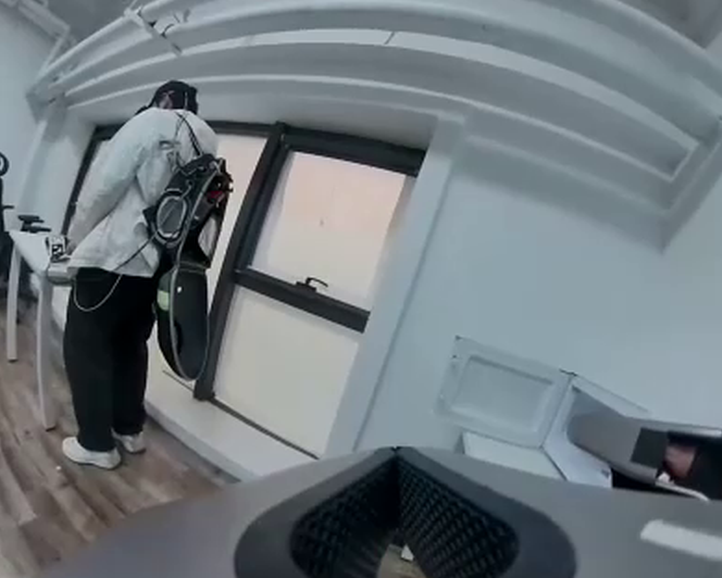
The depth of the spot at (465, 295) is 3 feet.
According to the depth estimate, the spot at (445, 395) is 2 feet from the camera.
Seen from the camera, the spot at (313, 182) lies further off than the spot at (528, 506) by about 5 feet.
